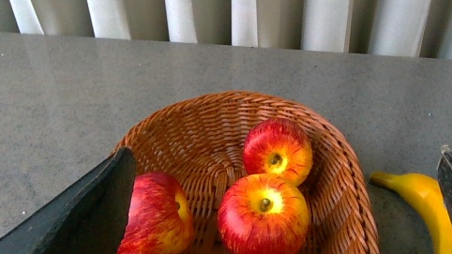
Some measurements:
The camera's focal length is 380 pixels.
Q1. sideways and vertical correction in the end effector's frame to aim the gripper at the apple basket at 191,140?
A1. You'd move 73 mm to the left and 200 mm down.

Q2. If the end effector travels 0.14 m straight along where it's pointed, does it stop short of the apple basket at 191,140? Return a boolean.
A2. true

